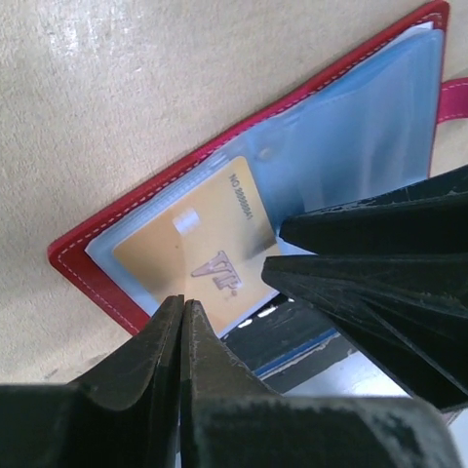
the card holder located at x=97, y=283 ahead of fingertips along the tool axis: 0.7 cm.
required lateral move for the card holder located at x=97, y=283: Left.
